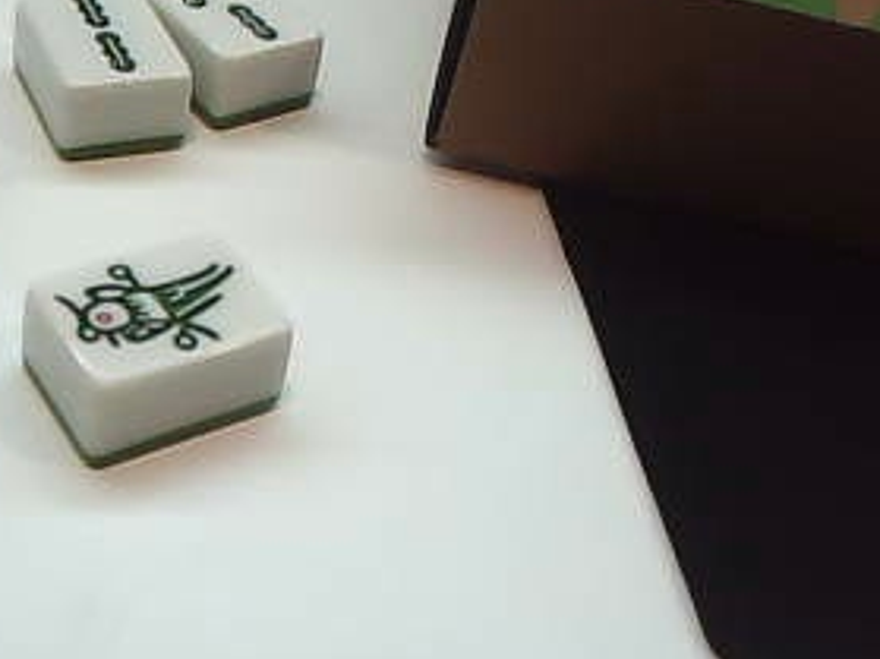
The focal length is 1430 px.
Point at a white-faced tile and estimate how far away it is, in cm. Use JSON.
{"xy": [152, 348], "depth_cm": 26.4}
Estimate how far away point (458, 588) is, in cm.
25.8
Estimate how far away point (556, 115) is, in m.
0.34
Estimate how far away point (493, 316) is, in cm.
31.9
